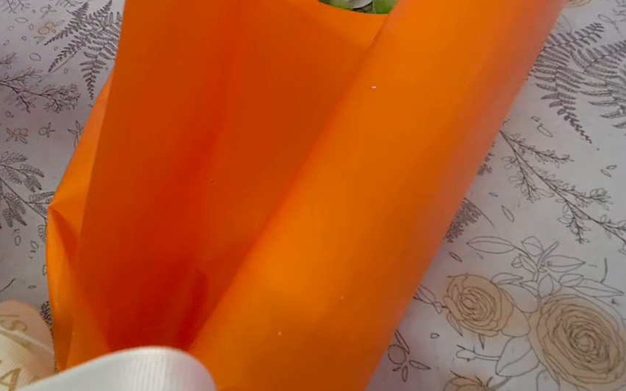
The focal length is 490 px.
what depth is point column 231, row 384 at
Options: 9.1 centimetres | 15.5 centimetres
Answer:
15.5 centimetres
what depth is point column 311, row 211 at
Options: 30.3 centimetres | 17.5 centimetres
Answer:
17.5 centimetres
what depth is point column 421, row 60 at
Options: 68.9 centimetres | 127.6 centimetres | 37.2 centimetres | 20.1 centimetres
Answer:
20.1 centimetres
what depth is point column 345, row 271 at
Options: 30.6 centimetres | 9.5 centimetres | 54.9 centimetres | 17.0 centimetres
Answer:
17.0 centimetres
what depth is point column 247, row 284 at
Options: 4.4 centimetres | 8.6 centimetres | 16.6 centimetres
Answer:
16.6 centimetres
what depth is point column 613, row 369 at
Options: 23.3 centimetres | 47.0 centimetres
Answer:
23.3 centimetres
